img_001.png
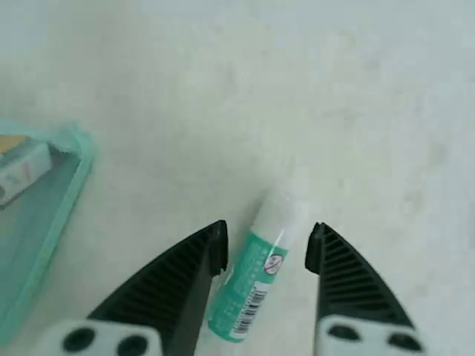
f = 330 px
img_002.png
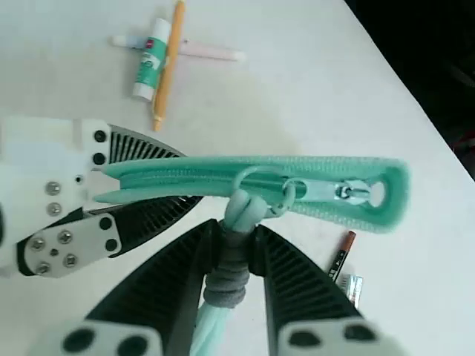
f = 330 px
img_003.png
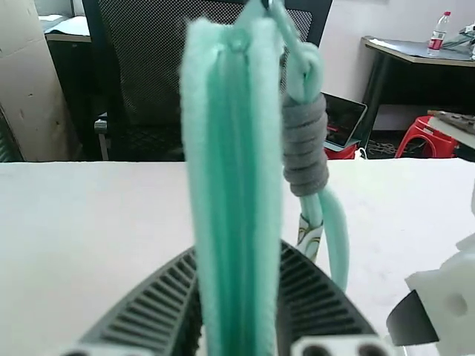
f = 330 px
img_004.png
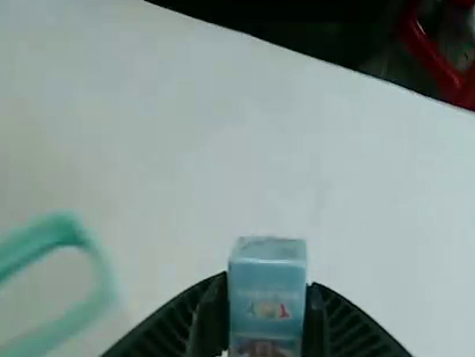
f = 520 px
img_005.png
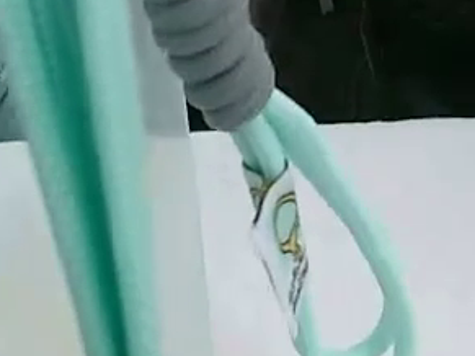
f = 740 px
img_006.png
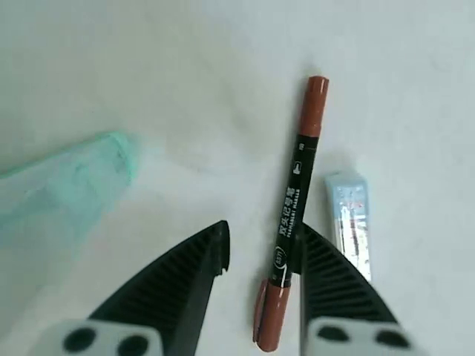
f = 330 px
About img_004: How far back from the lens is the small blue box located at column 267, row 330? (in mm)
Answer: 131 millimetres.
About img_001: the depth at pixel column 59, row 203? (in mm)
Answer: Looks like 180 millimetres.
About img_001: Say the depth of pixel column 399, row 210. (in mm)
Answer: I'd estimate 161 millimetres.
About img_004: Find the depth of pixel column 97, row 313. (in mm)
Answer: Around 333 millimetres.
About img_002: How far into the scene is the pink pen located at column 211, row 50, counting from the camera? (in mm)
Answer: Roughly 362 millimetres.
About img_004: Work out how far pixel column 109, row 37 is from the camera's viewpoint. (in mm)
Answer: The camera is 402 millimetres from pixel column 109, row 37.
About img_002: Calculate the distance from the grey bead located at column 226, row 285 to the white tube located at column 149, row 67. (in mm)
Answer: Roughly 249 millimetres in a straight line.
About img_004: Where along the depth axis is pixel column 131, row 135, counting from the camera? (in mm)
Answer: Depth: 379 millimetres.
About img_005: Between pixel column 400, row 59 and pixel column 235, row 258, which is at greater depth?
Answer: Pixel column 400, row 59 is more distant.
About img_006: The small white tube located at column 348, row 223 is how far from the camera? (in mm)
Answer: Depth: 157 millimetres.
